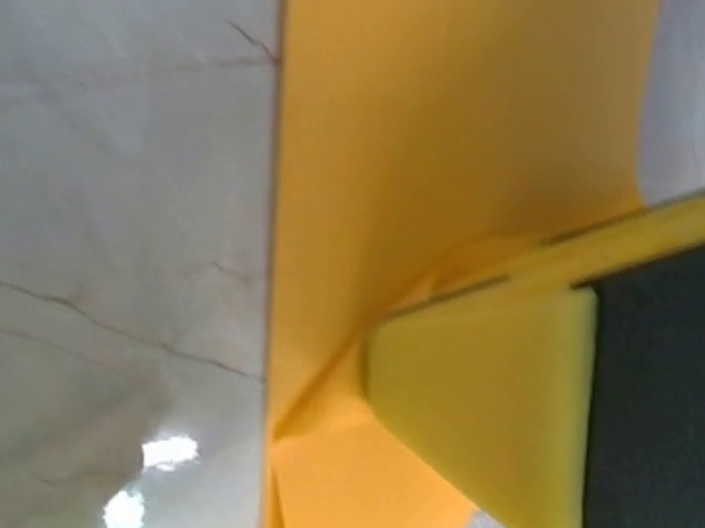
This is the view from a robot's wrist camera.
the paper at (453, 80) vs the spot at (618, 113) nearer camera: The paper at (453, 80).
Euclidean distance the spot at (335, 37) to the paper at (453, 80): 0.025 metres.
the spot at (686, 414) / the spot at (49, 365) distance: 0.073 metres.
